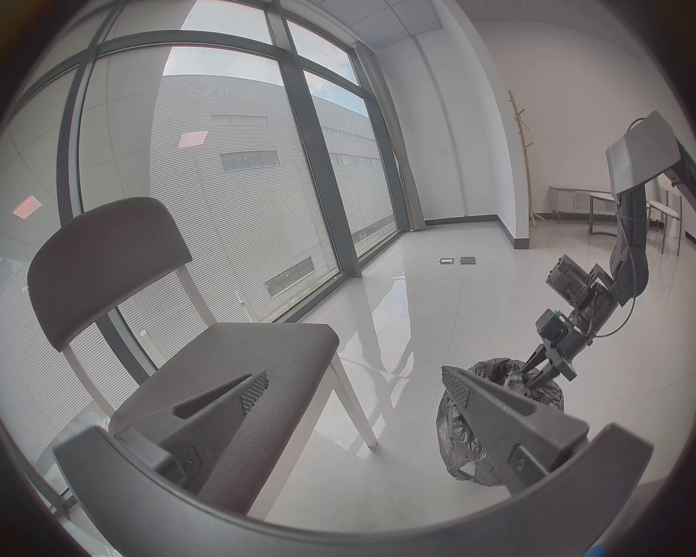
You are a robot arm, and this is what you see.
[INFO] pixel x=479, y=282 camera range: 1.02 m
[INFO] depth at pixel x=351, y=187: 1.75 m
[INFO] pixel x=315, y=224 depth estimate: 1.40 m
